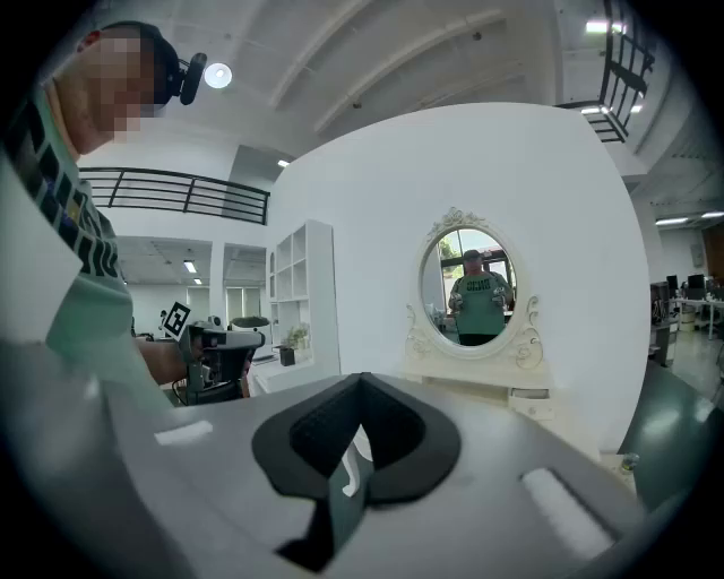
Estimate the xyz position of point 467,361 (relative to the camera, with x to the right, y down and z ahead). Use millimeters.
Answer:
(494, 338, 696)

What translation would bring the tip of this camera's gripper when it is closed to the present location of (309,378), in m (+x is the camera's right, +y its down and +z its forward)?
(-0.390, 0.613, 1.062)

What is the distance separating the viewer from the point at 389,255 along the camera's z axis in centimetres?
104.0

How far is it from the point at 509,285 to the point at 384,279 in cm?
68.5

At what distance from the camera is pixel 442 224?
769 mm

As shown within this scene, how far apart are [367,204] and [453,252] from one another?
730 mm

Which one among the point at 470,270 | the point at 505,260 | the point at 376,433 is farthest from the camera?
the point at 470,270

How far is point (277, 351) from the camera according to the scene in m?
1.369

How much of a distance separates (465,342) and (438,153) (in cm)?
104.3

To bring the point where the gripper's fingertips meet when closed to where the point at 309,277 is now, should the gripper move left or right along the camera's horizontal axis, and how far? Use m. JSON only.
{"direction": "left", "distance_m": 0.401}

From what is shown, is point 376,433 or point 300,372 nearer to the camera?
point 376,433

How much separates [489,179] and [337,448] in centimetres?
102.1

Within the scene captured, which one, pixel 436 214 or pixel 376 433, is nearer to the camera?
pixel 376 433

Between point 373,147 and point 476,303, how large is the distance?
4.477ft

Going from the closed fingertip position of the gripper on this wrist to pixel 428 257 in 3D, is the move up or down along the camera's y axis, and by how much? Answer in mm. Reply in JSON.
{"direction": "up", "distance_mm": 226}

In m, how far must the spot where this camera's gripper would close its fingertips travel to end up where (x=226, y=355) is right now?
0.268

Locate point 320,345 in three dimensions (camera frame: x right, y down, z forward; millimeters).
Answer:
(-326, 440, 1283)

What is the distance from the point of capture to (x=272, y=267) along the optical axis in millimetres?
1900

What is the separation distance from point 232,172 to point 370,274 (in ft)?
15.281

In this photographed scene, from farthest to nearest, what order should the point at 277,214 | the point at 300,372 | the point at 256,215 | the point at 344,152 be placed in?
the point at 256,215 → the point at 277,214 → the point at 344,152 → the point at 300,372

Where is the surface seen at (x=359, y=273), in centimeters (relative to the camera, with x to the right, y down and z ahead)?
(-2.4, -11.8, 124.1)

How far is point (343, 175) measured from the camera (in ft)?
4.633

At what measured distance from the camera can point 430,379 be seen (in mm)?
778

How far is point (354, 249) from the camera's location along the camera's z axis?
127.8 cm

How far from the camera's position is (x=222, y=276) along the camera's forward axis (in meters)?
2.488

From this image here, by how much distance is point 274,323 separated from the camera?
1.834m
